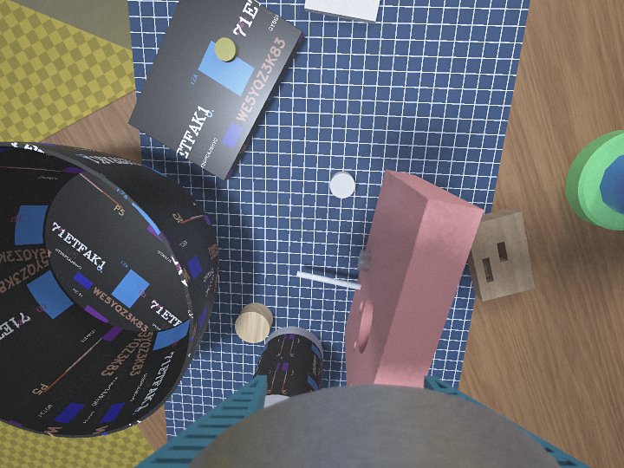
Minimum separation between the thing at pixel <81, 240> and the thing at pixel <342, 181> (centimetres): 12.1 cm
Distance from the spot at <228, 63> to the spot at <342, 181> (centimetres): 14.4 cm
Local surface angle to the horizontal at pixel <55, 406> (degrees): 85°
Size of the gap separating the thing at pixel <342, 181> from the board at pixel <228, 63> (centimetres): 8.7 cm
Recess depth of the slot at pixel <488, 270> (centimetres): 1.2 cm
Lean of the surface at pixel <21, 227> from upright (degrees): 15°
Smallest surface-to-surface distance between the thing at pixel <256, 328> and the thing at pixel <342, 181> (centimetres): 14.8 cm
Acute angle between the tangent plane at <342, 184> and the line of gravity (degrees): 90°
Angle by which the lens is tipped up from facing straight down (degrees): 16°
